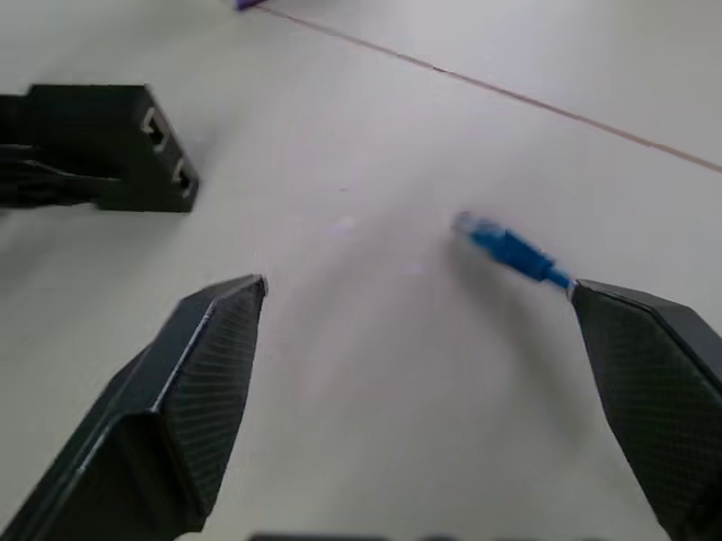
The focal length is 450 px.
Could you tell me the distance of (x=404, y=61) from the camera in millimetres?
232

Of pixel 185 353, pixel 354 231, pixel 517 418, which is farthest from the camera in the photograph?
pixel 354 231

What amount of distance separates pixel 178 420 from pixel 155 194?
15.3 cm

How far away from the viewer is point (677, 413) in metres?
0.065

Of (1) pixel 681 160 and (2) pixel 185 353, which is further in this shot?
(1) pixel 681 160

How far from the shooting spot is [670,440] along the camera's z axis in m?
0.066

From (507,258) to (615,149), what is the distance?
0.077 m

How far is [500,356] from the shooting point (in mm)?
139

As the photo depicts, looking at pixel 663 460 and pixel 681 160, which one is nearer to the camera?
pixel 663 460

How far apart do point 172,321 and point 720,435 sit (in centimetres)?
8.0

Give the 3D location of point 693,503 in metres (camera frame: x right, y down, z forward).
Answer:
(0.048, 0.033, 0.063)

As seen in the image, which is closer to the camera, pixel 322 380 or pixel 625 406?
pixel 625 406

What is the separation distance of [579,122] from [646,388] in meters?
0.155

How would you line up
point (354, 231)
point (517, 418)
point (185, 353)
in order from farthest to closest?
point (354, 231) > point (517, 418) > point (185, 353)

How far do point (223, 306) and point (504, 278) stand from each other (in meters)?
0.107

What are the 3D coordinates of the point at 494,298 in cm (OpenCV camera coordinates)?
(4.7, 1.0, 15.1)

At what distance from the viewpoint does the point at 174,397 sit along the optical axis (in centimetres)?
6.0

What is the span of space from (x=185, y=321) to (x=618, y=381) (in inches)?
3.01

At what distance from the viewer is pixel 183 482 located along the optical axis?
0.063 m

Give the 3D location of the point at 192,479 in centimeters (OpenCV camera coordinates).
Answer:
(-2.3, 3.0, 6.4)

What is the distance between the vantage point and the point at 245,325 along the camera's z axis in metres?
0.089

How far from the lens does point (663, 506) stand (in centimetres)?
6.8

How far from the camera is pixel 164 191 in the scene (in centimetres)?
18.9
